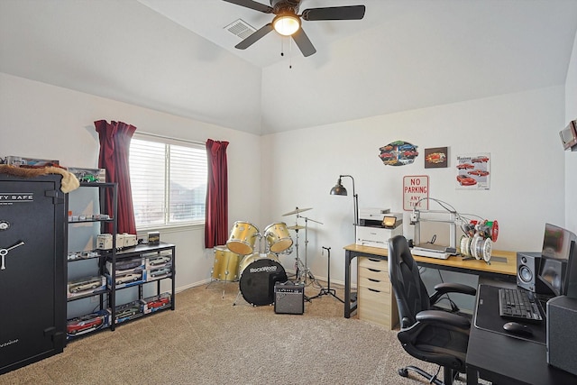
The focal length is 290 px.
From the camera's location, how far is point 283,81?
395cm

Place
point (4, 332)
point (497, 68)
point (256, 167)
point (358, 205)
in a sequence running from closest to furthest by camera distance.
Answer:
point (4, 332)
point (497, 68)
point (358, 205)
point (256, 167)

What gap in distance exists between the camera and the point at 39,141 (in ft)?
8.94

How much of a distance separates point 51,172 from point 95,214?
85 centimetres

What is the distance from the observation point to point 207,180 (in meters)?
4.23

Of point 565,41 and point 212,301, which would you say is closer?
point 565,41

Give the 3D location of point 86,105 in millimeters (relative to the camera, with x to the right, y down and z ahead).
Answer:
(-2112, -903, 3027)

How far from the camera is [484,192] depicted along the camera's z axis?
3.14 m

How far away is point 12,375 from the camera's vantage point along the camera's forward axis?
2125mm

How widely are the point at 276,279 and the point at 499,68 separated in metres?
3.19

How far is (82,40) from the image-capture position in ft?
8.45

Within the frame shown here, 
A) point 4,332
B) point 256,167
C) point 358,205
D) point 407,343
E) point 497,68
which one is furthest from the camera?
point 256,167

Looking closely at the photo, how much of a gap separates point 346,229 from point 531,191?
6.88ft

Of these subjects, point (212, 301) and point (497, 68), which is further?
point (212, 301)

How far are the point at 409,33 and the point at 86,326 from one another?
4.10m

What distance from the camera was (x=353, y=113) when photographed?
396 cm

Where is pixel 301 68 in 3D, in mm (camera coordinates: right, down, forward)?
(163, -1553, 3621)

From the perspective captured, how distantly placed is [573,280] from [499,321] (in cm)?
37

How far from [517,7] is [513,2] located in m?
0.06

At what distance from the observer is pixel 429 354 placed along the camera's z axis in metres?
1.61

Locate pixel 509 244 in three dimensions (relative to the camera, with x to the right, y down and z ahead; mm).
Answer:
(2299, 543, 3014)

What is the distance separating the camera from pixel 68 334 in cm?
258

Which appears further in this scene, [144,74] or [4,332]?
[144,74]
